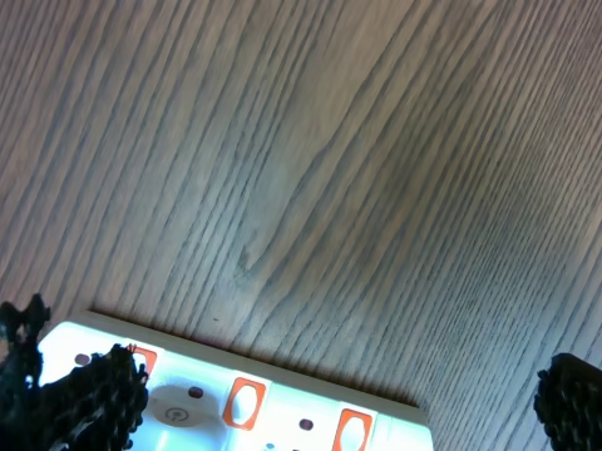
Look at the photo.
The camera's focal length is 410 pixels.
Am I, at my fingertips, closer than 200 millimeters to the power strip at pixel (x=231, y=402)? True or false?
True.

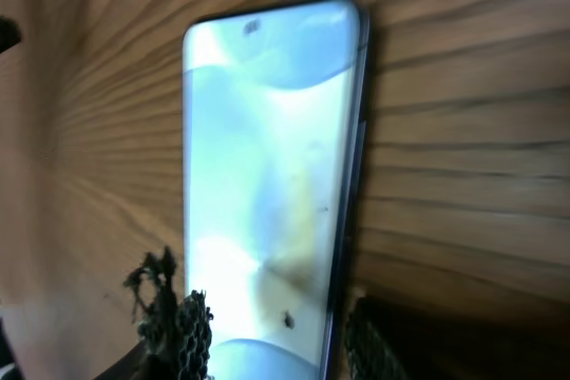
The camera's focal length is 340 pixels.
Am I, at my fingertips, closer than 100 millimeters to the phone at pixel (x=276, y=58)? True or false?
True.

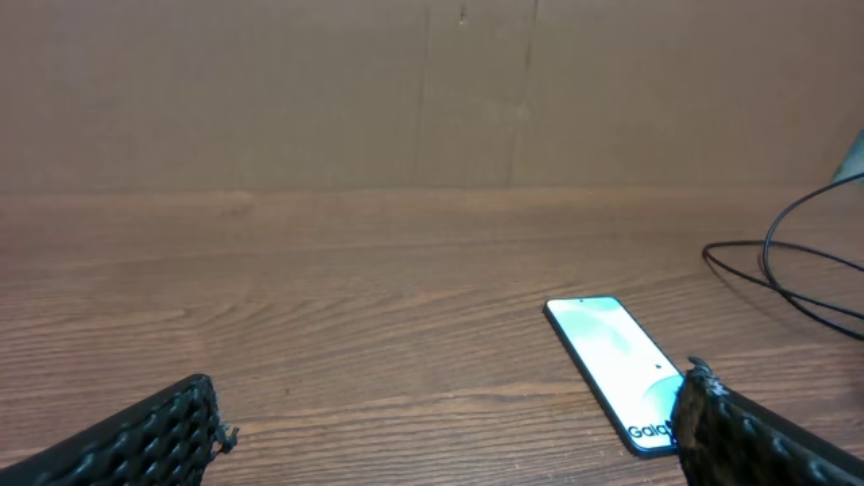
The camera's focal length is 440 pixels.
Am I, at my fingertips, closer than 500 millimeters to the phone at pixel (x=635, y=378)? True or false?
True.

